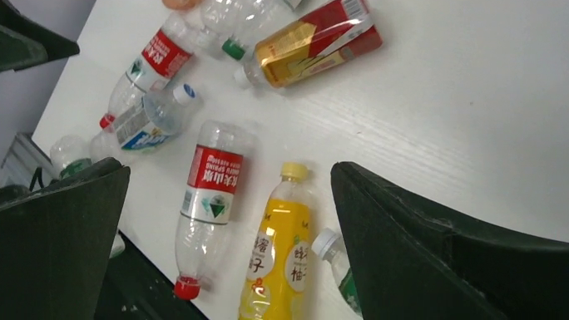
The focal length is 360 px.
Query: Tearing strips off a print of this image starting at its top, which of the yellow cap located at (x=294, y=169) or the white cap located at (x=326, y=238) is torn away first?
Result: the yellow cap
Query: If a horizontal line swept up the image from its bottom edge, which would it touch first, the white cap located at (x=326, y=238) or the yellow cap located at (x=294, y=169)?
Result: the white cap
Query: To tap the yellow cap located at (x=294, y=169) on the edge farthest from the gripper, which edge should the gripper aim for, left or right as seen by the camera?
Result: right
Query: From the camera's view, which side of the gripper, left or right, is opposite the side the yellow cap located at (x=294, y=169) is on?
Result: left
